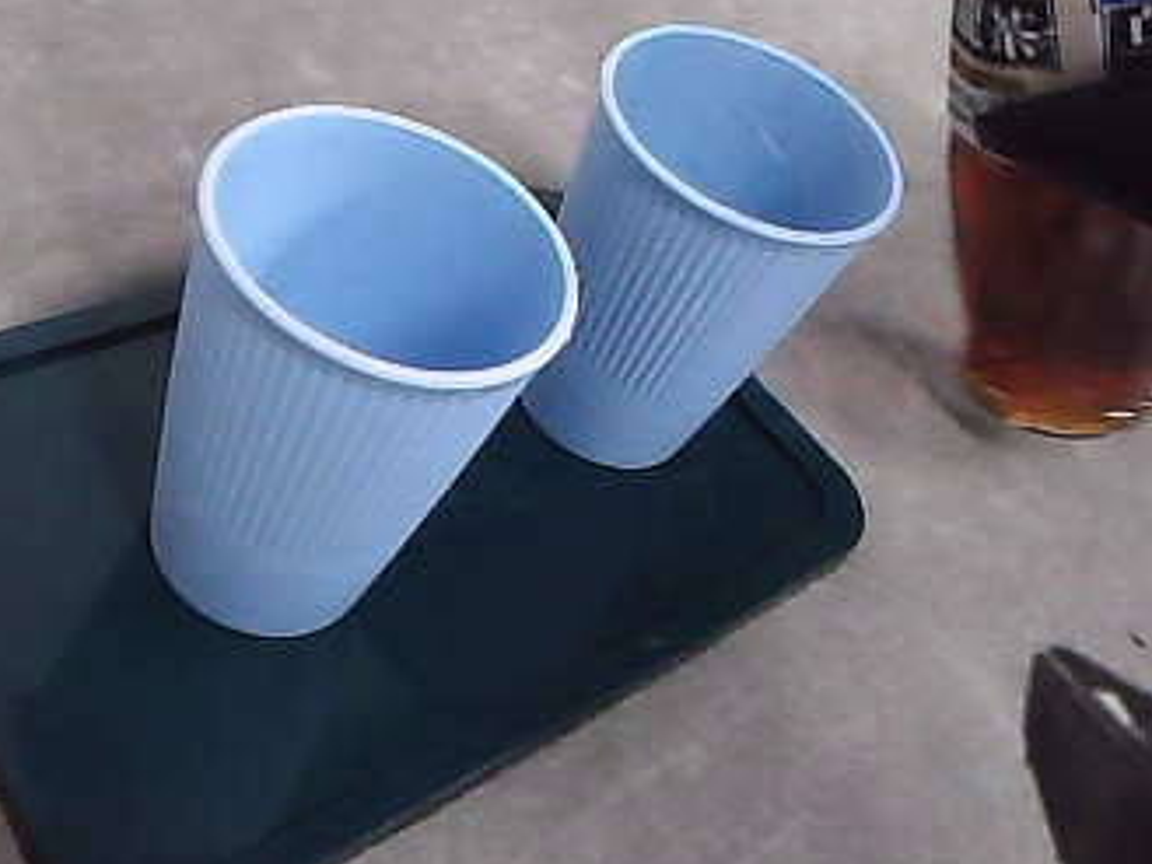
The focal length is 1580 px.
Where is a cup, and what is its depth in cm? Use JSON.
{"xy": [733, 173], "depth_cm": 45.2}
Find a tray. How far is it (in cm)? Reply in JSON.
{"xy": [183, 767], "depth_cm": 35.3}
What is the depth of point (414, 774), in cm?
36.9
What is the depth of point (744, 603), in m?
0.440
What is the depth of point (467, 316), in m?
0.369
